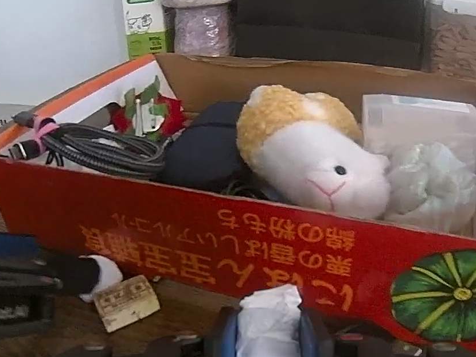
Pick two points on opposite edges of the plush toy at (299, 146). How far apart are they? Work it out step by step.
Physical size ≈ 10.4 cm
Edges: (235, 131), (389, 168)
Apparent size = √((389 − 235)² + (168 − 131)²) = 158 px
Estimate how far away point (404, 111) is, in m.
0.27
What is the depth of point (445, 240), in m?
0.15
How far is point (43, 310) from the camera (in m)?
0.14
